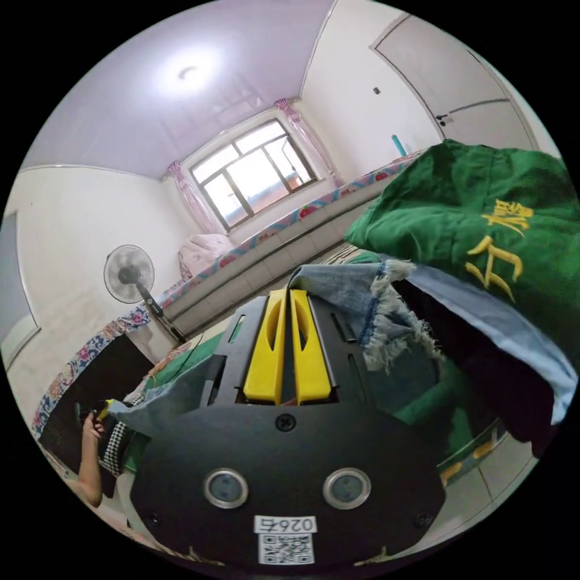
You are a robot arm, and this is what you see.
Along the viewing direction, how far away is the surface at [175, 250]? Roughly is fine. Roughly 110 in
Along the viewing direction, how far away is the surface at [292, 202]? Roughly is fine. Roughly 134 in
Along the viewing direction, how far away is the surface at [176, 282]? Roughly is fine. Roughly 101 in
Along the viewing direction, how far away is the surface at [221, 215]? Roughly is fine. Roughly 139 in
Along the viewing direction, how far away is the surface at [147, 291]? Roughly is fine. Roughly 54 in
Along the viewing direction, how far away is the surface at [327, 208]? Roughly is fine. Roughly 60 in
